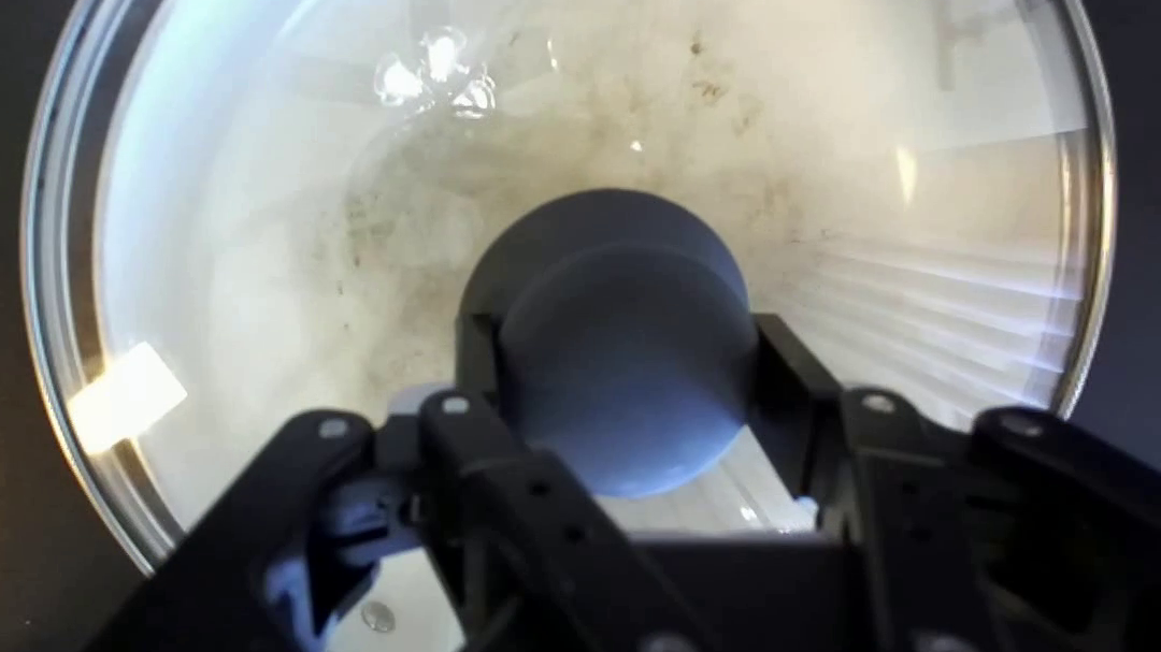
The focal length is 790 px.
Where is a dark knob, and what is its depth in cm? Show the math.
Pixel: (622, 332)
Opposite edges: (497, 239), (740, 430)
Span in the image = √((740 - 497)² + (430 - 239)²) = 309 px
Actual span ≈ 6.4 cm
Distance from the camera = focal length · actual span / span in the image = 790 · 6.4 / 309 = 16.4 cm
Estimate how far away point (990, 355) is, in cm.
22.2
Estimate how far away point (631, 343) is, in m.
0.153
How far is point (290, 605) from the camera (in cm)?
9.2
